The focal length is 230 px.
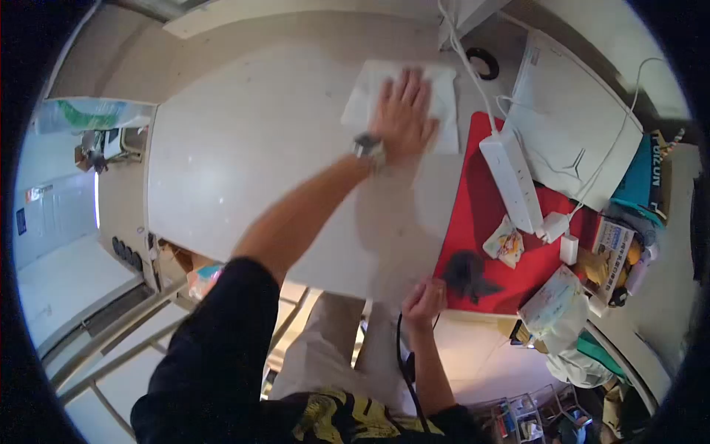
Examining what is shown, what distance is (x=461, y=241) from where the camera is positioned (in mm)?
394

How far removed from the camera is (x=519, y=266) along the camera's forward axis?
1.248 feet

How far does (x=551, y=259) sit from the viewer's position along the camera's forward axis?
38.2 centimetres

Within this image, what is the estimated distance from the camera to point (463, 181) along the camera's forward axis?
1.222 ft

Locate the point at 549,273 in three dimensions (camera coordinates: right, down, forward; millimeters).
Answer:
(434, 102, 390)

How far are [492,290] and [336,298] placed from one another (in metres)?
0.47

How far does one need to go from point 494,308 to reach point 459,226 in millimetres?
214

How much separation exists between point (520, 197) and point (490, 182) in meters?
0.07

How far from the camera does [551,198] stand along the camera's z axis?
34.2 centimetres

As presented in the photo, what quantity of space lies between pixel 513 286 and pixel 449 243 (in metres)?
0.18

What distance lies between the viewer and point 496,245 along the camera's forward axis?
381 millimetres

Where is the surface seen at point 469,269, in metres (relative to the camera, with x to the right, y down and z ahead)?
(0.203, 0.075, 0.399)

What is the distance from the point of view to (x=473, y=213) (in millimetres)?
376

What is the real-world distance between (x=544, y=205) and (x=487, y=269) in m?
0.18

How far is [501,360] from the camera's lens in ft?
4.29

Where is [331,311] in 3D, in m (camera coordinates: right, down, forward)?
(-0.100, 0.258, 0.686)

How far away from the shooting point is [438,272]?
1.365 ft
